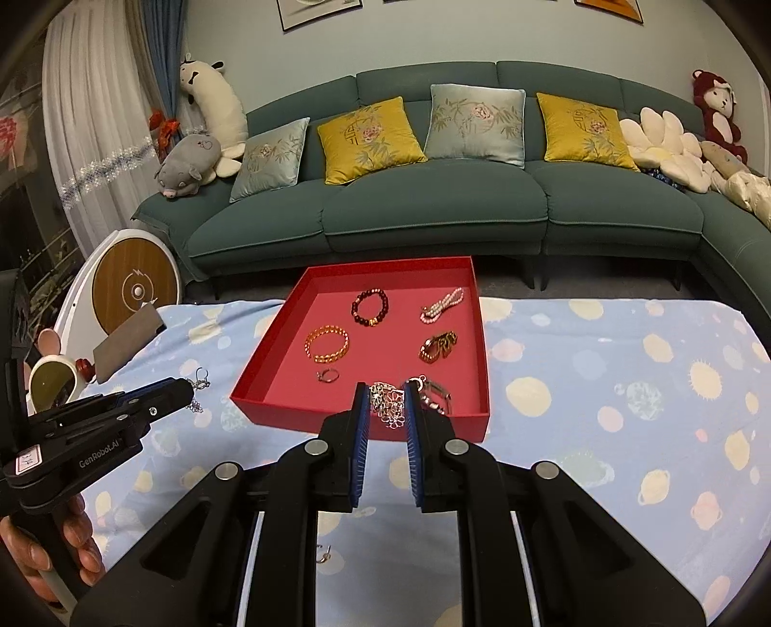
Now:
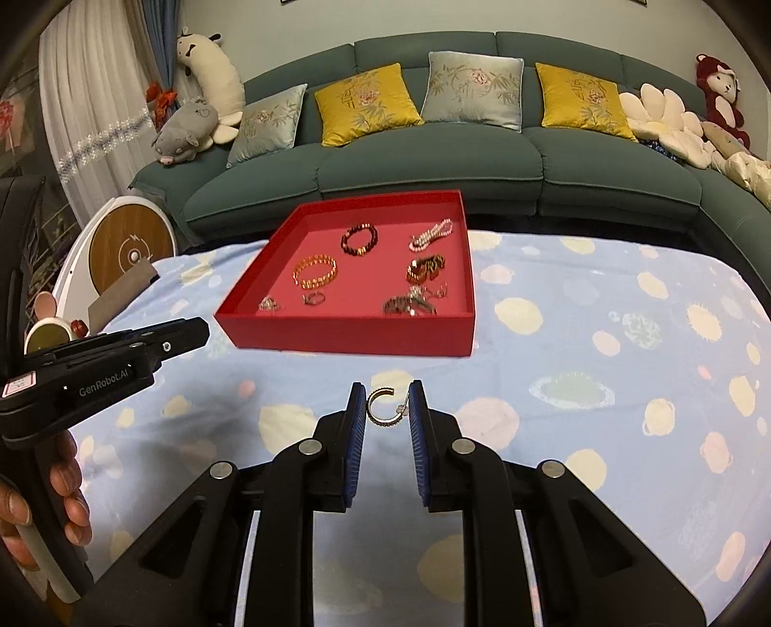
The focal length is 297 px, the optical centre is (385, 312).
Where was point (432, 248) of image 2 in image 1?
[444, 319]
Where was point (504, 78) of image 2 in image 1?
[507, 112]
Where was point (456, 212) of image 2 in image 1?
[466, 277]
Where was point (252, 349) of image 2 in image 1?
[269, 426]
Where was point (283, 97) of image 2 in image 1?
[286, 131]
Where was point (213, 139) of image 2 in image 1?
[216, 172]
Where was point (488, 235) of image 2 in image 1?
[499, 302]
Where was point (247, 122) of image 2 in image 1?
[250, 156]
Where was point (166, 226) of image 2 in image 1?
[169, 263]
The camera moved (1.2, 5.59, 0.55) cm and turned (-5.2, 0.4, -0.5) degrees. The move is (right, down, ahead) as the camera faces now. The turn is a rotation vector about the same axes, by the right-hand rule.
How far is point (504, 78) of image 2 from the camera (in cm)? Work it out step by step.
Same point in image 1: (507, 112)
Lens distortion: too large to triangulate
Depth by eye ≈ 84.2 cm
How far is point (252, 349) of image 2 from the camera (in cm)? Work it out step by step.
Same point in image 1: (269, 426)
Lens distortion: too large to triangulate
Depth by eye ≈ 28.6 cm
